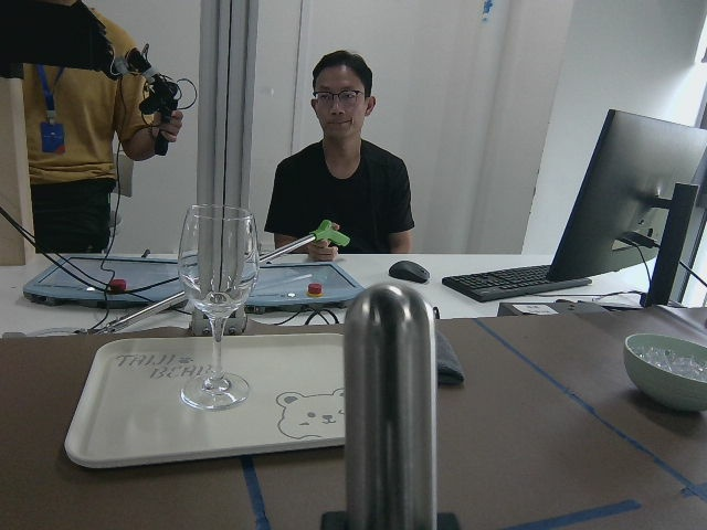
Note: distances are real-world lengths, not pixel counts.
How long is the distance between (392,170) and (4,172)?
42.22 inches

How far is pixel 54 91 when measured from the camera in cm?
150.0

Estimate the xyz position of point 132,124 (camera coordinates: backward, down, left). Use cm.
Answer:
(-163.0, -45.7, 70.5)

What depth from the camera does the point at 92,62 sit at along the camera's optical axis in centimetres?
105.7

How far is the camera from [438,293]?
1.25 m

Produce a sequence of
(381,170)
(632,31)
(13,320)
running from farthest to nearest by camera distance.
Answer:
1. (632,31)
2. (381,170)
3. (13,320)

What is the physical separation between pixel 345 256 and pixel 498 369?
2.773 feet

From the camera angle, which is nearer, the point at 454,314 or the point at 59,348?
the point at 59,348

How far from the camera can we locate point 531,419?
568mm

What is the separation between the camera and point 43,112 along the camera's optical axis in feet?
4.86

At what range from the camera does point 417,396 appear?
105mm

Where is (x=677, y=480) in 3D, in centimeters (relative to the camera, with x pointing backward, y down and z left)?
(-48.9, 20.4, -31.0)

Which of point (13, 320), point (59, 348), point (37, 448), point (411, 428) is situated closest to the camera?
point (411, 428)

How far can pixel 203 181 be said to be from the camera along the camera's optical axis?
612 mm

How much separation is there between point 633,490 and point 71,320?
0.88m

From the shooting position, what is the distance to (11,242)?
3.699 ft

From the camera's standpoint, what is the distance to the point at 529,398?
612 millimetres

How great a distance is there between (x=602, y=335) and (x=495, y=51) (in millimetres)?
2006

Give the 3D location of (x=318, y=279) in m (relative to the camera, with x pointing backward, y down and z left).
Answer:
(-1.172, 0.027, 0.081)

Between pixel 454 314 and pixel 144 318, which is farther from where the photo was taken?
pixel 454 314

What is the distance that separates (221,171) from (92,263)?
0.66 meters

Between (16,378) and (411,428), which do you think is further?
(16,378)

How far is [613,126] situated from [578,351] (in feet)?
1.28
